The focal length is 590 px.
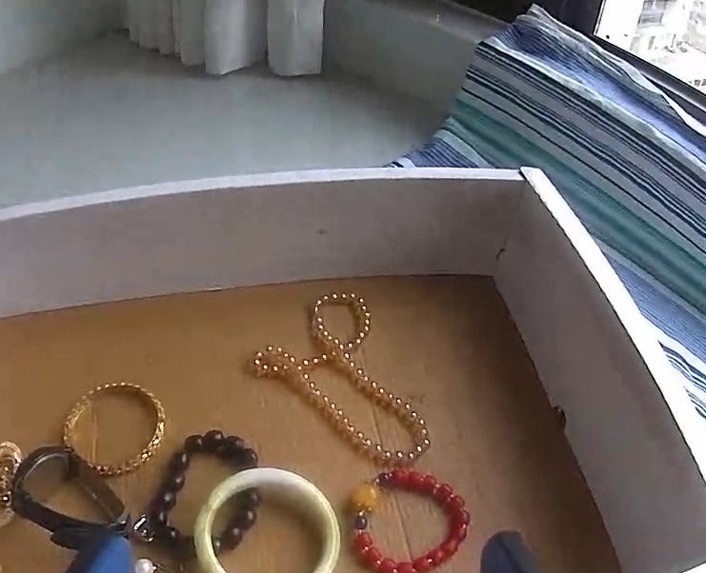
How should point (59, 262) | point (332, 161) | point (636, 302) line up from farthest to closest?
point (332, 161) → point (636, 302) → point (59, 262)

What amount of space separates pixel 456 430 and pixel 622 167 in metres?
0.33

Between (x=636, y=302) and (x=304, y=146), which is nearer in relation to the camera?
(x=636, y=302)

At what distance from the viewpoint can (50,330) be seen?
39.7cm

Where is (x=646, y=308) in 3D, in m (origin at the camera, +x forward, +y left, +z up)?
(0.484, -0.266, -0.012)

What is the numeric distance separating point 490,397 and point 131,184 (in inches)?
15.49

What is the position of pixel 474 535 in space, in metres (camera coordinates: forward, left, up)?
(0.320, -0.074, -0.145)

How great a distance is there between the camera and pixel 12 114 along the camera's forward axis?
2.159 ft

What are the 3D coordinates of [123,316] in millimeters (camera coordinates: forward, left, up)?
(414, 171, -19)

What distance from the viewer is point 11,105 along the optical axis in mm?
677

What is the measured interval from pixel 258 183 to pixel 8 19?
2.197 ft

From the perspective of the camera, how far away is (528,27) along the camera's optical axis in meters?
0.59

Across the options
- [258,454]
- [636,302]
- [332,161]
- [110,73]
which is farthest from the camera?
[110,73]

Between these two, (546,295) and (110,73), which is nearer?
(546,295)

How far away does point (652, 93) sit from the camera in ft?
1.72

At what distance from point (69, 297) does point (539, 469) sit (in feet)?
1.19

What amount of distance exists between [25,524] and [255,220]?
252 millimetres

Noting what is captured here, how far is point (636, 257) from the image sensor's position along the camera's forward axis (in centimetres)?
53.1

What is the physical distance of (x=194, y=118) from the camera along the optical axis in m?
0.65

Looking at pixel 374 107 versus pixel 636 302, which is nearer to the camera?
pixel 636 302

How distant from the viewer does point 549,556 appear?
12.31 inches

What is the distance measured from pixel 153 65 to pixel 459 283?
561 mm

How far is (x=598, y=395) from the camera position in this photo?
341 millimetres
